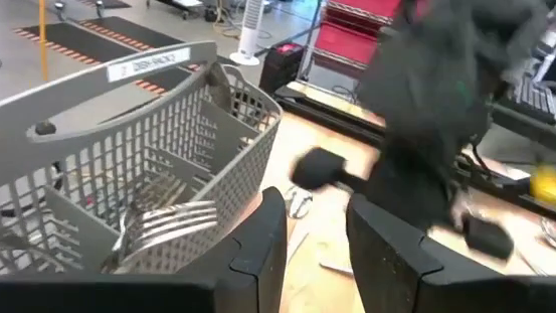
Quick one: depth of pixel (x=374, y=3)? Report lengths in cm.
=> About 214.9 cm.
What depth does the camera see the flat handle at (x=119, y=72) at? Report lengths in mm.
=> About 247 mm.
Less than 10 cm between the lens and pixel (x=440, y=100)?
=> No.
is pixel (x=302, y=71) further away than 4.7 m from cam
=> No.
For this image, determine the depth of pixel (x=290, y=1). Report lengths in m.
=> About 5.498 m.
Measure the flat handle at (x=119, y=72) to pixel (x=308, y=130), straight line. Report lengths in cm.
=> About 45.7 cm.
